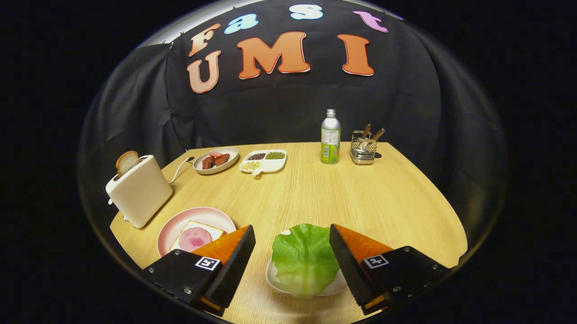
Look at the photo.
### the depth at point (253, 140)?
839 millimetres

### the depth at point (325, 218)?
282 millimetres

### the depth at point (305, 204)?
328 millimetres

### the depth at point (405, 177)?
359 millimetres

### the depth at point (268, 168)?
461 millimetres

### the depth at point (235, 239)?
106 millimetres

### Where along the depth axis is point (193, 187), counting from the camera?
410 millimetres

### How far is point (305, 204) located from point (193, 187)?
371 millimetres

